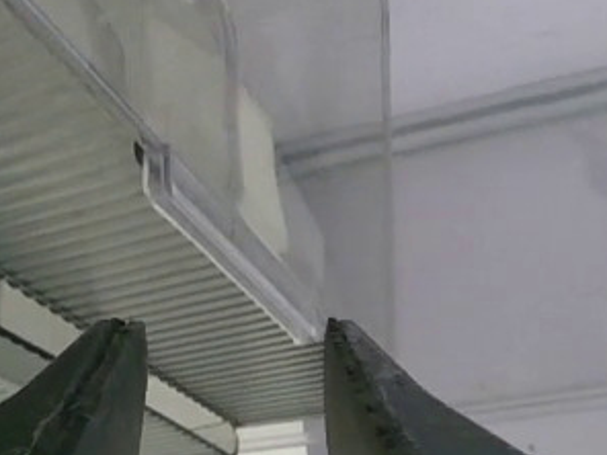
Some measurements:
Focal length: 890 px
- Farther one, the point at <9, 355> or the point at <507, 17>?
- the point at <507, 17>
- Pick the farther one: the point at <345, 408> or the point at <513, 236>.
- the point at <513, 236>
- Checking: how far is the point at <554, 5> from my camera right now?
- 0.632 m
